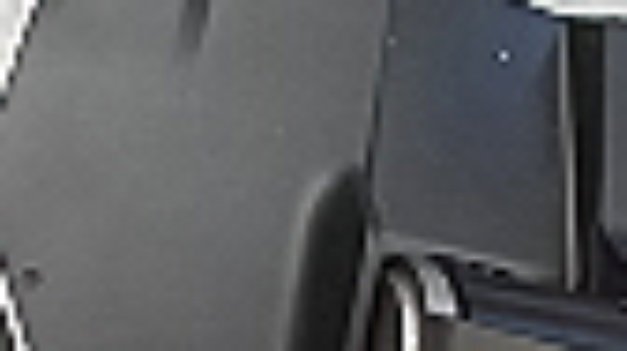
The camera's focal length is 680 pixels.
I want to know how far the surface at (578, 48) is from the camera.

The surface at (578, 48) sits about 56.0cm away.

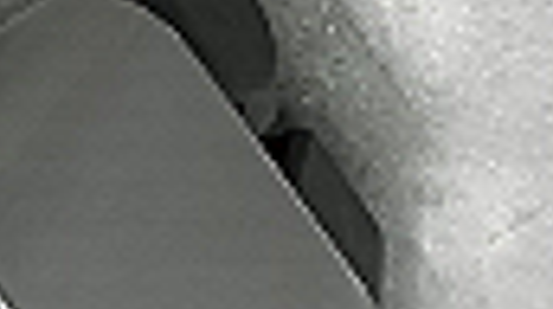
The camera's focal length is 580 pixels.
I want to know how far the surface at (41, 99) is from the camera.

The surface at (41, 99) sits about 18.2cm away.

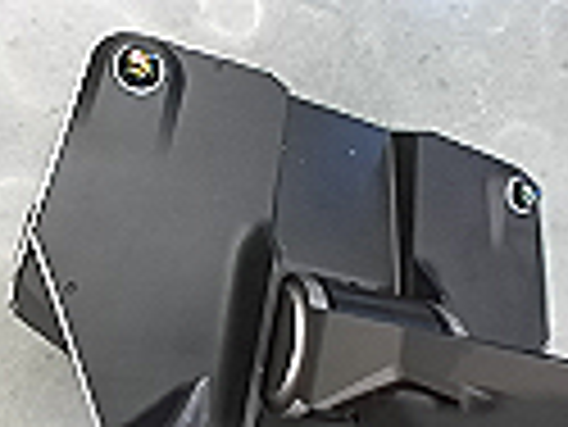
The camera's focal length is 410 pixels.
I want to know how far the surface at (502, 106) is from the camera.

The surface at (502, 106) sits about 103.9cm away.

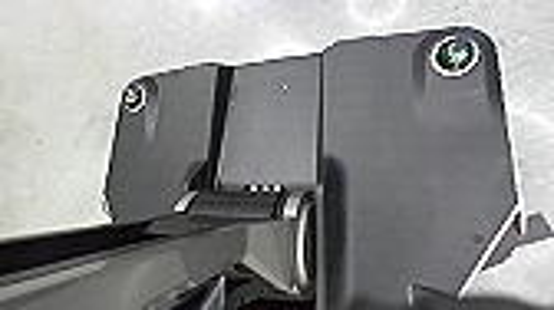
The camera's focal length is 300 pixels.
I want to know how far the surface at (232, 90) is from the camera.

The surface at (232, 90) sits about 55.9cm away.

